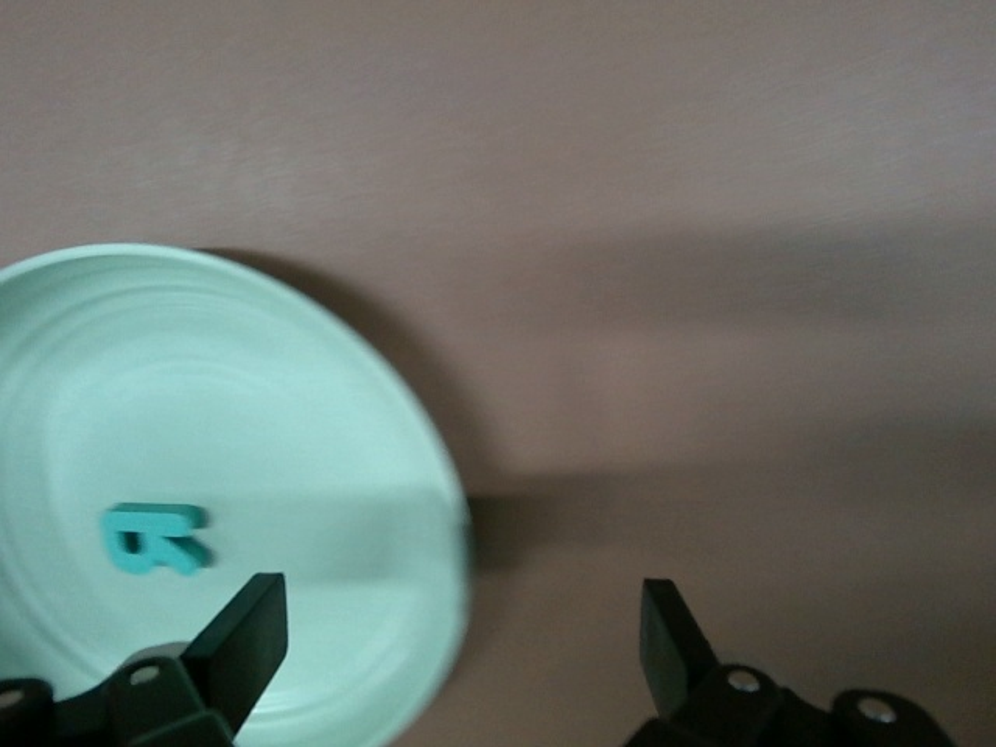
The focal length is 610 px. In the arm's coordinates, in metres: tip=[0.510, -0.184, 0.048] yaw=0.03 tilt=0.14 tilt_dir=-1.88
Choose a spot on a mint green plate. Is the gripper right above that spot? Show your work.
Mint green plate: pixel (171, 377)
Going straight down, the gripper lands at: (481, 518)
Error right in the image ≈ -0.106 m
Error up in the image ≈ 0.054 m
Image right, in the arm's axes = (cos(yaw), sin(yaw)) = (cos(0.03), sin(0.03)) = (1.000, 0.030)
Image up, in the arm's axes = (-sin(yaw), cos(yaw)) = (-0.030, 1.000)
Move = error right × image right + error up × image up = -0.106 × (1.000, 0.030) + 0.054 × (-0.030, 1.000) = (-0.108, 0.051) m
New position = tip + move = (0.510, -0.184) + (-0.108, 0.051) = (0.402, -0.133) m
Length of the move = √((-0.108)² + 0.051²) = 0.119 m
Lined up (within 0.02 m)? 0.119 ≥ 0.02, so no
